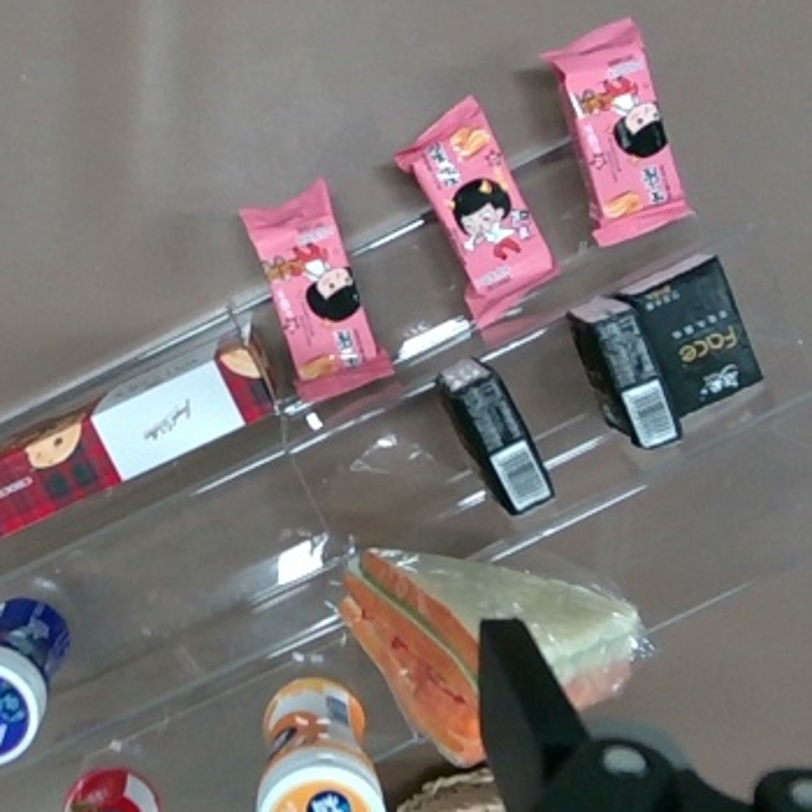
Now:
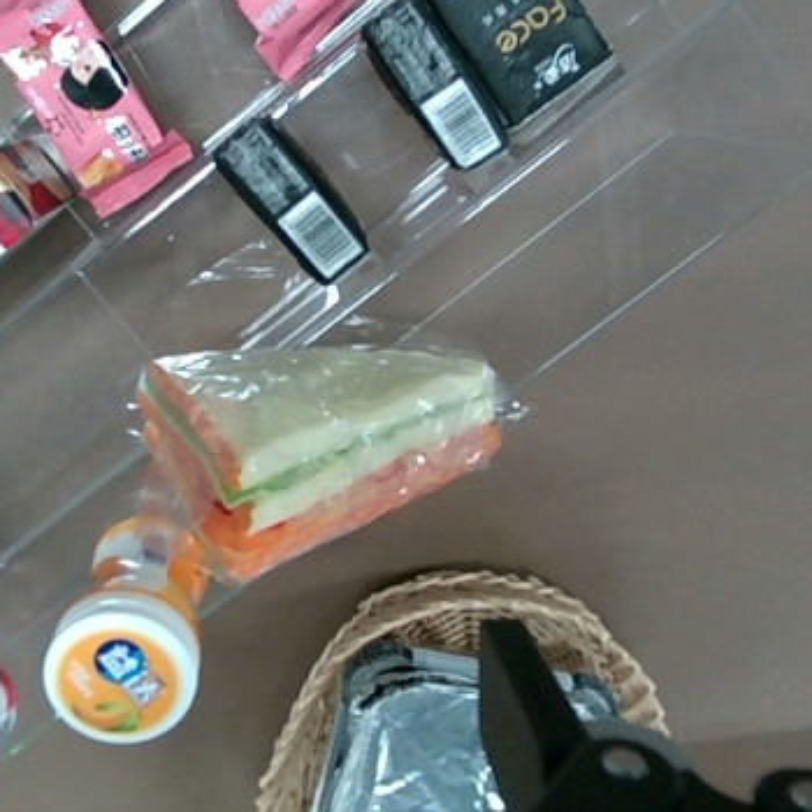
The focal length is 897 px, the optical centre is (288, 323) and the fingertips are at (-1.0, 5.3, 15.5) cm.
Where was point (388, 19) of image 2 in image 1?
[613, 324]
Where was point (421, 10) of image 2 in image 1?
[637, 321]
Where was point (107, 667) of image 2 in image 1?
out of view
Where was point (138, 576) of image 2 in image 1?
[335, 735]
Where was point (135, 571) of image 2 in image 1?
[332, 730]
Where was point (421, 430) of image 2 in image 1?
[593, 658]
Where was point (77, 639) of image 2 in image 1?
[297, 784]
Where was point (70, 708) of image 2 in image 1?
out of view
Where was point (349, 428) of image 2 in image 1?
[556, 650]
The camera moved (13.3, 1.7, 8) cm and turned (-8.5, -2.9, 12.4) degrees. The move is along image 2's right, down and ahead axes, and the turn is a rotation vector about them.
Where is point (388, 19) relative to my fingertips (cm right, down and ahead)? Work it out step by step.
Match in image 1: (613, 324)
Lens distortion: small
With the camera's turn undone = (613, 324) rotated by (8.5, 2.9, -12.4) degrees = (649, 112)
Disparity in x = 649 − 388 = 261 px
Pixels from centre = 649 − 288 = 361 px
Depth = (focal length × move right − pixels from centre × move ahead) / disparity = (897 × 13.3 − 361 × 8) / 261 = (11930.1 − 2888) / 261 = 9042.1 / 261 = 34.6 cm
Right of the camera = (x − centre x) × depth / focal length = (388 − 288) × 34.6 / 897 = 3.9 cm
Down from the camera = (y − centre y) × depth / focal length = (19 − 323) × 34.6 / 897 = -11.7 cm
From the fingertips = (right, down, depth) − fingertips = (3.9, -11.7, 34.6) − (-1.0, 5.3, 15.5) = (4.9, -17.0, 19.1) cm
Would closing now pinch that exact spot? no
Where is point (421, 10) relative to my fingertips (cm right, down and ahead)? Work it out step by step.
Match in image 1: (637, 321)
Lens distortion: small
With the camera's turn undone = (637, 321) rotated by (8.5, 2.9, -12.4) degrees = (673, 103)
Disparity in x = 673 − 421 = 252 px
Pixels from centre = 673 − 288 = 385 px
Depth = (focal length × move right − pixels from centre × move ahead) / disparity = (897 × 13.3 − 385 × 8) / 252 = (11930.1 − 3080) / 252 = 8850.1 / 252 = 35.1 cm
Right of the camera = (x − centre x) × depth / focal length = (421 − 288) × 35.1 / 897 = 5.2 cm
Down from the camera = (y − centre y) × depth / focal length = (10 − 323) × 35.1 / 897 = -12.2 cm
From the fingertips = (right, down, depth) − fingertips = (5.2, -12.2, 35.1) − (-1.0, 5.3, 15.5) = (6.2, -17.5, 19.6) cm
Would closing now pinch that exact spot? no
